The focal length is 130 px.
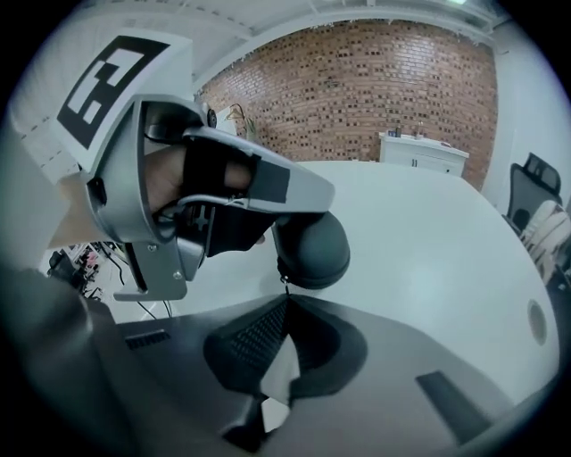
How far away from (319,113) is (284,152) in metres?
0.827

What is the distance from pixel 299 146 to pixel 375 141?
110.0 centimetres

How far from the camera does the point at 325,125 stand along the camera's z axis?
155.8 centimetres

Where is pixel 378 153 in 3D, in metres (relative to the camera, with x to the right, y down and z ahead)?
(1.215, -1.013, 1.468)

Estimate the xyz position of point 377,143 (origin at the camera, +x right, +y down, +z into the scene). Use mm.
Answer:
(1174, -1127, 1392)

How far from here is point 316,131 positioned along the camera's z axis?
166.5 centimetres

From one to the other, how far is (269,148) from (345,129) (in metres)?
1.267

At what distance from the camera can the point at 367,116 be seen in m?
1.249

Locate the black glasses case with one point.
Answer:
[312,248]

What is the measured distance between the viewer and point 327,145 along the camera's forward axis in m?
1.722

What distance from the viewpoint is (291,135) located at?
72.52 inches

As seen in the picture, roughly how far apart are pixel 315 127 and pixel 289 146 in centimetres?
52.0

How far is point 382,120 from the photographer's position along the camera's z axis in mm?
1195

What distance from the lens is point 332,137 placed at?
1629mm

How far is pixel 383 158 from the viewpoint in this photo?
4.099 ft
